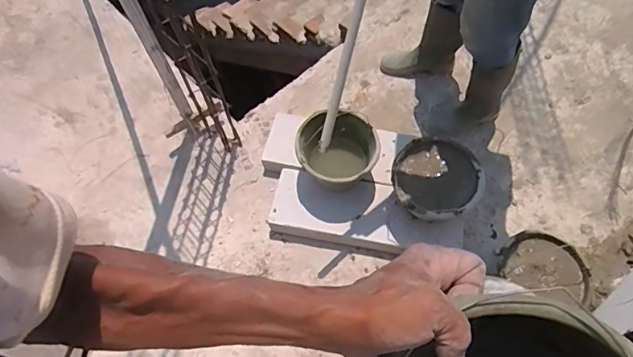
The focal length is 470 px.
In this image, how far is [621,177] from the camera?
1.51 m

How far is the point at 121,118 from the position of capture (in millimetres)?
1692

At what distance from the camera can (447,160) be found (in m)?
1.34

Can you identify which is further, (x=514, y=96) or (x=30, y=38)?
(x=30, y=38)

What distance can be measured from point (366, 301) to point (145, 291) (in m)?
0.16

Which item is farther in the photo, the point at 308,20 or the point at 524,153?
the point at 308,20

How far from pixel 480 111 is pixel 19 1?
1.88 meters

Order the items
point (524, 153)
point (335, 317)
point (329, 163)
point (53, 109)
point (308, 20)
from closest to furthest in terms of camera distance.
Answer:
point (335, 317)
point (329, 163)
point (524, 153)
point (53, 109)
point (308, 20)

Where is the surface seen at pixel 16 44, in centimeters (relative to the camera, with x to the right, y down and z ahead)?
(-118.6, -53.0, 188.0)

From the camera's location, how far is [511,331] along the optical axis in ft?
1.53

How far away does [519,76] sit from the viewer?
5.532 feet

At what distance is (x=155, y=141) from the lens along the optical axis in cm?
162.9

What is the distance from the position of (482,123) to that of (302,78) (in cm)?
66.2

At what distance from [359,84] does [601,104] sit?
2.772ft

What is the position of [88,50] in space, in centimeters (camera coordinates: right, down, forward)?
(-89.5, -50.3, 185.6)

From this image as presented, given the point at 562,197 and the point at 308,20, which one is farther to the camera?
the point at 308,20

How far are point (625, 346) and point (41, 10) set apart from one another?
226.8 centimetres

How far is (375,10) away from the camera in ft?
6.91

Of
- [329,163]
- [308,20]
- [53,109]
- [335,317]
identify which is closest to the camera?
[335,317]

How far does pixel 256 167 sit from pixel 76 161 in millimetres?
623

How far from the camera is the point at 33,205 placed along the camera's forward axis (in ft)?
0.93

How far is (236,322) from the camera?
35.4 cm

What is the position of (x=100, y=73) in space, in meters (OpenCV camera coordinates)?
(-0.822, -0.399, 1.800)
